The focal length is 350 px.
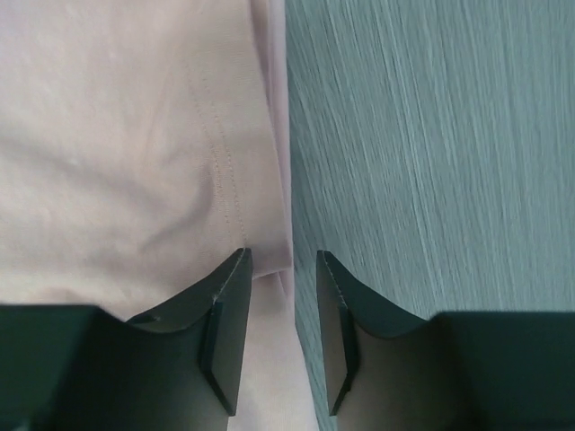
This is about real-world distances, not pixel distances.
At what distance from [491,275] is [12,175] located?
258mm

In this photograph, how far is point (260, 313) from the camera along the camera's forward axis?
178mm

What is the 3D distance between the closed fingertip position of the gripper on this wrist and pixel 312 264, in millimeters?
35

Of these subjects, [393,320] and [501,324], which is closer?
[501,324]

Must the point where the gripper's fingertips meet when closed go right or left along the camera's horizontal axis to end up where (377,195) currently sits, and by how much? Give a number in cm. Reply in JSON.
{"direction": "right", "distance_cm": 5.0}

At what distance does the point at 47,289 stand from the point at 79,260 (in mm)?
18

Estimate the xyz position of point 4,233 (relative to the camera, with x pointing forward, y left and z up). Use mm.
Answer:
(138, 112, -7)

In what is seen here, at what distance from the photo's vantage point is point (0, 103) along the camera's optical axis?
127 millimetres

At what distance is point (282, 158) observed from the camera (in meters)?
0.164

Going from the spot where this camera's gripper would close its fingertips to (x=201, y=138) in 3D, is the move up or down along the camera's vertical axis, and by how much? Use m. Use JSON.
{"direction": "up", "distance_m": 0.052}

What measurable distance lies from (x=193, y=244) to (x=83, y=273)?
0.158ft

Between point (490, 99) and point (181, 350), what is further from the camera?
point (490, 99)

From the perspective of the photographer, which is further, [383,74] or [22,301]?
[383,74]

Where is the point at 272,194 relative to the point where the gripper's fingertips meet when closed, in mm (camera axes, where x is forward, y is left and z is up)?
(16, 5, 28)

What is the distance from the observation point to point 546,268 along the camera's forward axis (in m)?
0.239

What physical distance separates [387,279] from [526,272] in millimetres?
109

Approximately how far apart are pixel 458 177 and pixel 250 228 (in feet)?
0.403

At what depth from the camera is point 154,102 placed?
147 millimetres

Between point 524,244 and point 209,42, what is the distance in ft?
0.731

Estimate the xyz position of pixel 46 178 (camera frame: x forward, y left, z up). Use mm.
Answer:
(138, 96, 15)

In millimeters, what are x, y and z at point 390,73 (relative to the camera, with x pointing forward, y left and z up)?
(174, -50, 70)

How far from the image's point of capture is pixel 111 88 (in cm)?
13.9

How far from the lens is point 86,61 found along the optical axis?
134 millimetres

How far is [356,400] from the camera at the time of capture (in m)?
0.069

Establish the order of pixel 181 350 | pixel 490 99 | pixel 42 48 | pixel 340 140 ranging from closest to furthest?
pixel 181 350, pixel 42 48, pixel 340 140, pixel 490 99

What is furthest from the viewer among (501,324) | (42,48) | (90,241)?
(90,241)

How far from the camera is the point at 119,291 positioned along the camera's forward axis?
0.158 metres
